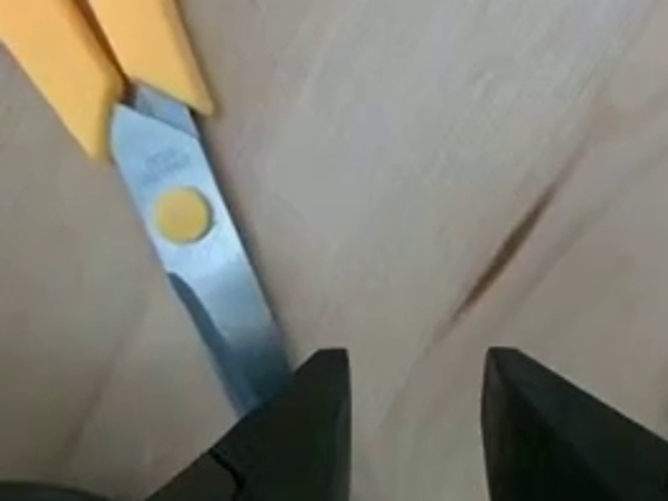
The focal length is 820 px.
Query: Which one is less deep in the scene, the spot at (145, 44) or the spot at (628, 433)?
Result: the spot at (628, 433)
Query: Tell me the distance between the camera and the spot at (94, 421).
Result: about 15.7 centimeters
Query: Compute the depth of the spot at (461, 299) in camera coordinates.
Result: about 14.3 centimeters
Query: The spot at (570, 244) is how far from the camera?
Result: about 13.9 centimeters
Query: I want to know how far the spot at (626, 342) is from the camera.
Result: about 13.8 centimeters
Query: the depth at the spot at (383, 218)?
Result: about 14.4 centimeters
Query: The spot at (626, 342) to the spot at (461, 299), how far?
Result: about 2.8 centimeters
